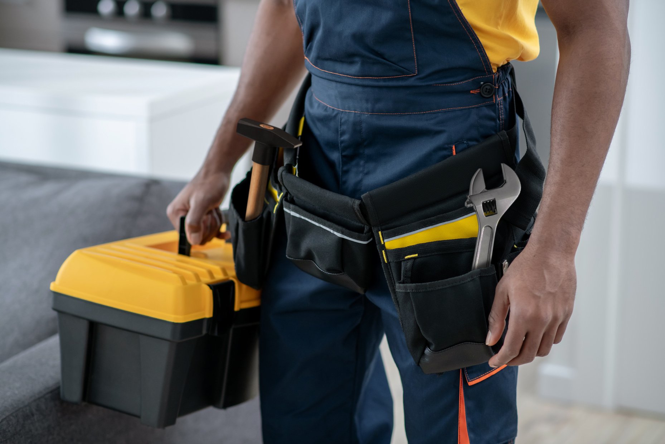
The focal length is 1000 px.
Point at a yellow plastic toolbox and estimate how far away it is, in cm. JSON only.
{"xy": [156, 329], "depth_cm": 160.7}
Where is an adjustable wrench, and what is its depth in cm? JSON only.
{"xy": [491, 210], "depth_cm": 140.7}
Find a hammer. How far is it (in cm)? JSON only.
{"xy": [262, 158], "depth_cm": 162.1}
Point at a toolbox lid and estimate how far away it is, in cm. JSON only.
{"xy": [152, 277], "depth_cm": 162.8}
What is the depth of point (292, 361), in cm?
168.7
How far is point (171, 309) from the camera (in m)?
1.594
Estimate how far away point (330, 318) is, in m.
1.651
